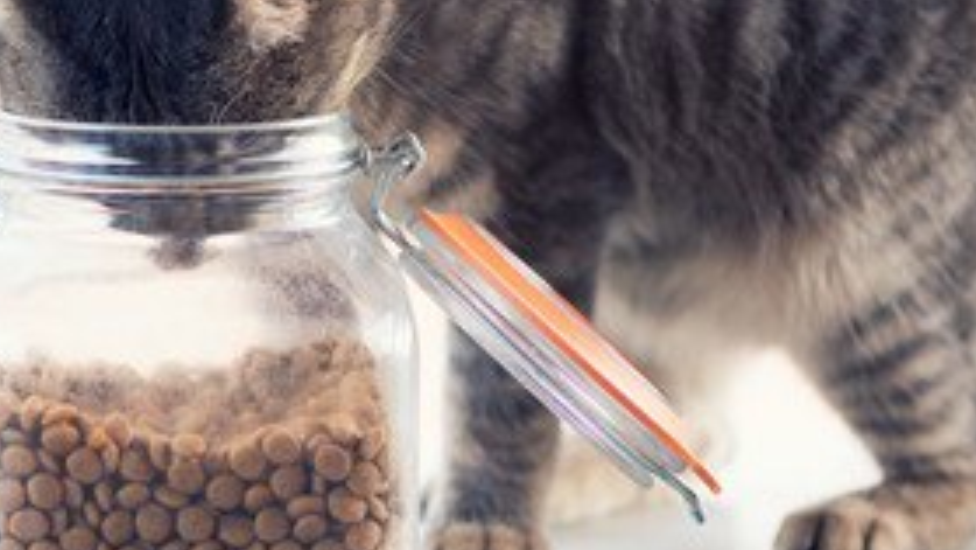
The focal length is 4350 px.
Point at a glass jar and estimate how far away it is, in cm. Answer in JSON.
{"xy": [215, 408], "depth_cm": 97.0}
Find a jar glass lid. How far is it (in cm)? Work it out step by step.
Pixel: (543, 341)
Opposite edges: (376, 180), (722, 492)
Span in pixels = sqrt((722 - 376)**2 + (492 - 180)**2) = 466 px
Physical span ~ 10.6 cm
Depth = focal length * physical span / span in pixels = 4350 * 10.6 / 466 = 98.9 cm
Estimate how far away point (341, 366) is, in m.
0.988
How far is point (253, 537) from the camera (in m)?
0.964
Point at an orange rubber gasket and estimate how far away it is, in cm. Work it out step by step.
Pixel: (571, 334)
Opposite edges: (421, 211), (722, 485)
Span in pixels = sqrt((722 - 421)**2 + (485 - 211)**2) = 407 px
Physical span ~ 9.2 cm
Depth = focal length * physical span / span in pixels = 4350 * 9.2 / 407 = 98.3 cm
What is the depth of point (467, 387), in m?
1.131
